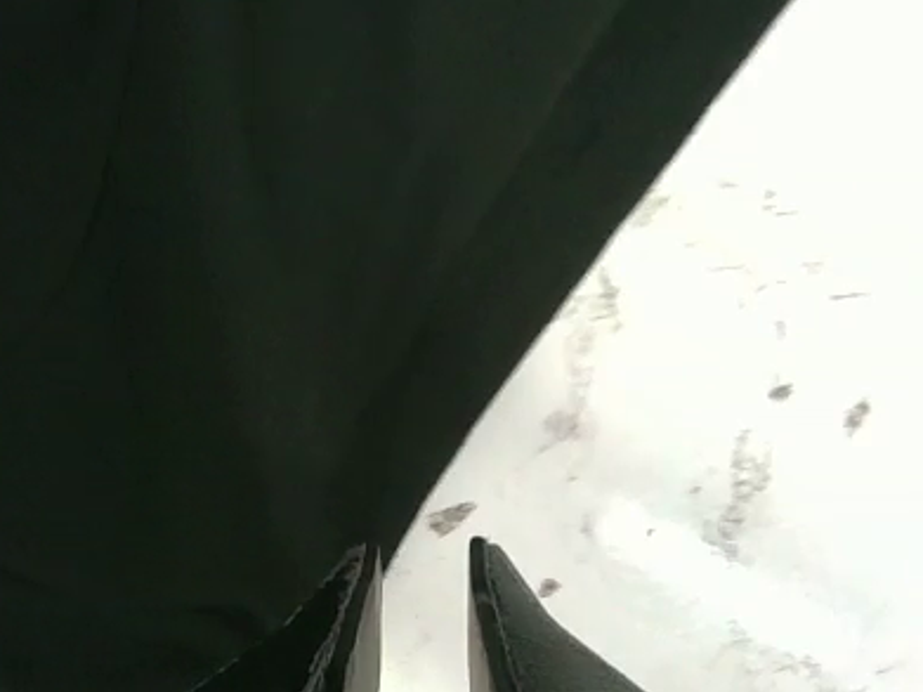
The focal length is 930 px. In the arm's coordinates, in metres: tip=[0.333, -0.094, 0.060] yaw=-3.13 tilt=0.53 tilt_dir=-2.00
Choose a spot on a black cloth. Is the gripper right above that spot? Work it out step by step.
Black cloth: at (121, 223)
Where the gripper would land: (369, 458)
Offset right in the picture ≈ -0.042 m
Offset up in the picture ≈ 0.050 m
Picture right, in the arm's axes = (cos(yaw), sin(yaw)) = (cos(-3.13), sin(-3.13)) = (-1.000, -0.012)
Picture up, in the arm's axes = (-sin(yaw), cos(yaw)) = (0.012, -1.000)
Move = offset right × picture right + offset up × picture up = -0.042 × (-1.000, -0.012) + 0.050 × (0.012, -1.000) = (0.043, -0.049) m
Goal = tip + move = (0.333, -0.094) + (0.043, -0.049) = (0.376, -0.143) m
Length of the move = √(0.043² + (-0.049)²) = 0.065 m
Lined up (within 0.02 m)? 0.065 ≥ 0.02, so no
